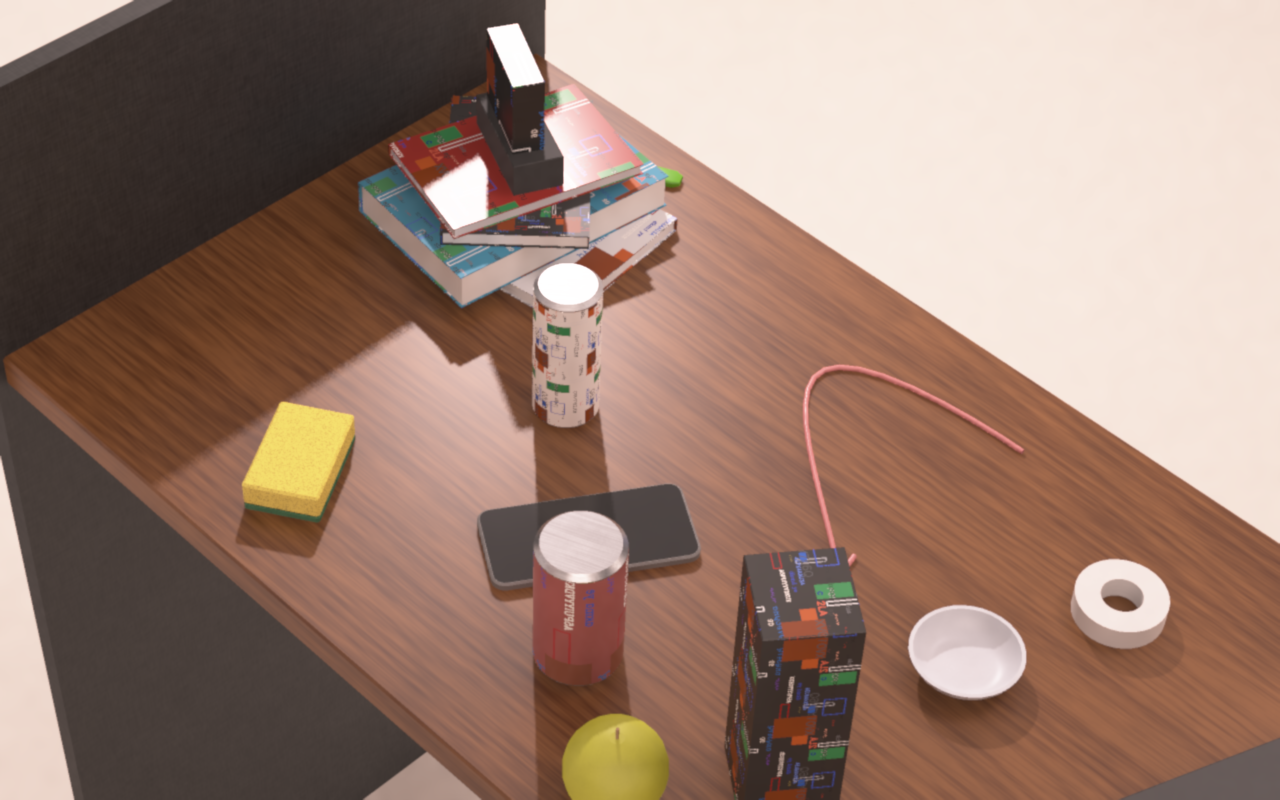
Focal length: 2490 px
Tell me the distance from the viewpoint to the sponge at 299,462.
The depth is 6.2 feet.
In the actual world, the box at 793,675 is how far from the phone at 634,509?
1.1 feet or so.
Of the box at 793,675 and the surface at 165,275, which lies nearer to the camera?
The box at 793,675 sits closer.
How far away does the phone at 634,509 sit from the point where this was shot?
Around 6.2 feet.
What's the depth to the surface at 54,794?
About 9.2 feet.
Which one is closer up, the surface at 351,784 or the surface at 542,197?
The surface at 542,197 is nearer.
